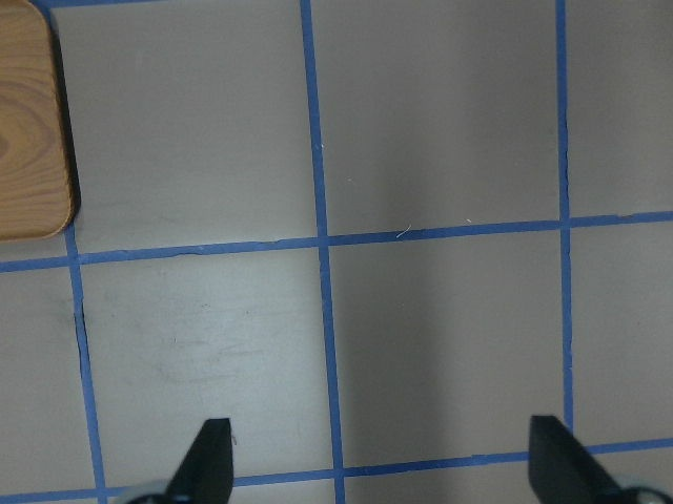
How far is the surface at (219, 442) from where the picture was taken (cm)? 13.2
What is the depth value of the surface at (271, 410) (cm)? 49.1
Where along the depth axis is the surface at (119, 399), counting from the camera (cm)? 48.5
